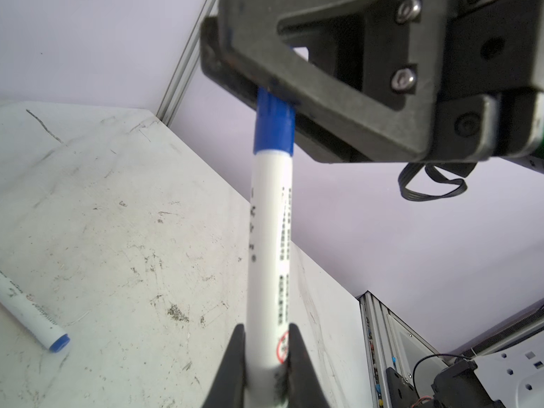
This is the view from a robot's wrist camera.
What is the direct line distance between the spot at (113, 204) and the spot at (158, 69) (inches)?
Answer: 14.5 in
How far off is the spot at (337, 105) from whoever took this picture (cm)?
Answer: 7.6 cm
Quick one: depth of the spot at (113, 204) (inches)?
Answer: 13.1 in
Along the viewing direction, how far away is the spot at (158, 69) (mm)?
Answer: 550 mm
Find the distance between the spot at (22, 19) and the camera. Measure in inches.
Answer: 11.9 in
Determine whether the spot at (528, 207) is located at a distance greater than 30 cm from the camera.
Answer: yes
